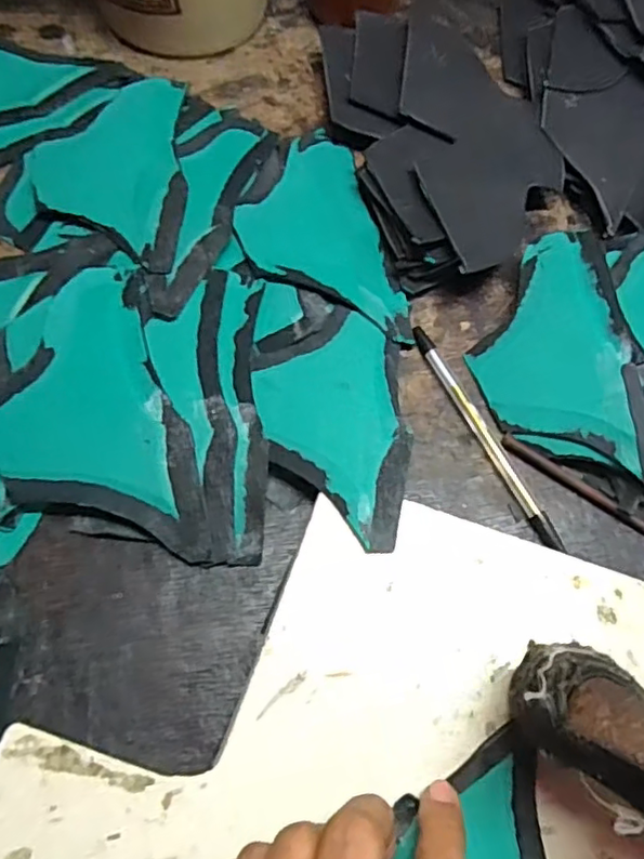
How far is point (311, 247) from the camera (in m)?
0.36
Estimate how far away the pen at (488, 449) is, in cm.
33.7
